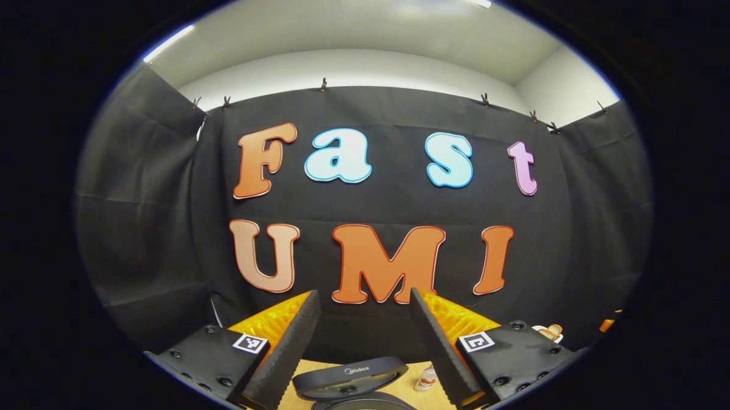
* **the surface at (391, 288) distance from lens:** 0.561 m
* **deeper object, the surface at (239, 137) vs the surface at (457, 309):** the surface at (239, 137)
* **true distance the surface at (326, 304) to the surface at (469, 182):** 0.693 m
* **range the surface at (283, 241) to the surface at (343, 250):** 0.207 m
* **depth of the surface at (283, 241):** 0.591 m
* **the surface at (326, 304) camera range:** 0.568 m
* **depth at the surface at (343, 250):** 0.575 m
